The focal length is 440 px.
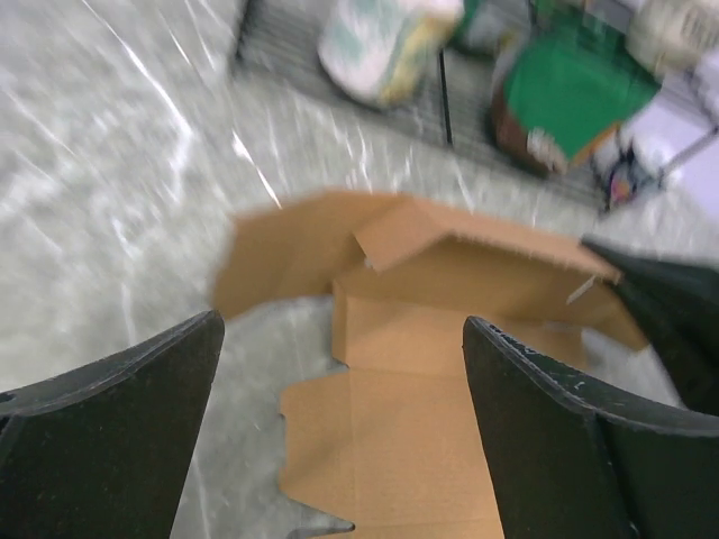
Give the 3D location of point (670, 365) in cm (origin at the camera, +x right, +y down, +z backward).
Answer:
(15.5, 4.6, -21.6)

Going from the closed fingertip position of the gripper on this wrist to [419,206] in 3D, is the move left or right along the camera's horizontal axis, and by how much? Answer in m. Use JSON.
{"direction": "right", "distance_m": 0.037}

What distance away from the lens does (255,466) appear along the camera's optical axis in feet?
0.78

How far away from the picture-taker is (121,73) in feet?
1.08

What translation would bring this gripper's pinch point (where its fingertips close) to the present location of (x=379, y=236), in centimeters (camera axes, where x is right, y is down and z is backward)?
(1.7, -3.6, -8.1)

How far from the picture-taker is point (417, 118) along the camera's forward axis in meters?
0.45

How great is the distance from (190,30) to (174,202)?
0.613 feet

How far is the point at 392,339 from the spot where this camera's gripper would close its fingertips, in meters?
0.17

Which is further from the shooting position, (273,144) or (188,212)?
(273,144)

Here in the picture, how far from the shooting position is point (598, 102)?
1.302ft

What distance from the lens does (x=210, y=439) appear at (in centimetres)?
23.6

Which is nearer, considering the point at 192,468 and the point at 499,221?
the point at 192,468

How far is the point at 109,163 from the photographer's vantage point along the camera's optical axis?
0.951 feet

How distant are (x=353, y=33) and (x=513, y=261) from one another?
0.23 m

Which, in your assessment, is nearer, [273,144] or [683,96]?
[273,144]

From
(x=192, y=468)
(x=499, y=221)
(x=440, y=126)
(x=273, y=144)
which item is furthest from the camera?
(x=440, y=126)

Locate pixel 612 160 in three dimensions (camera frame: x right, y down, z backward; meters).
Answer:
(0.301, -0.133, -0.515)

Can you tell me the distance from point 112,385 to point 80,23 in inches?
14.57

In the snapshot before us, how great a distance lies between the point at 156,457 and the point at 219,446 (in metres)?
0.14

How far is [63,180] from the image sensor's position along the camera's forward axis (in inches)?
10.71

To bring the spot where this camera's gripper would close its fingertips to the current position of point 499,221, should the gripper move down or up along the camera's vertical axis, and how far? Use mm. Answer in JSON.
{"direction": "up", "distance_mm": 47}

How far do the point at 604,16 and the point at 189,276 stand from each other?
0.41m

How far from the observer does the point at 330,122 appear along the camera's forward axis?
0.40 metres

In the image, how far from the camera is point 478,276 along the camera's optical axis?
0.30 metres

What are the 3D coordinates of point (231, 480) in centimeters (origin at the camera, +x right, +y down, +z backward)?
(-6.7, 11.0, -23.1)

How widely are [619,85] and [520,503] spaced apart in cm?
40.9

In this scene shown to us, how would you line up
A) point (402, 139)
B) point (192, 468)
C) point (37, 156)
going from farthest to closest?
1. point (402, 139)
2. point (37, 156)
3. point (192, 468)
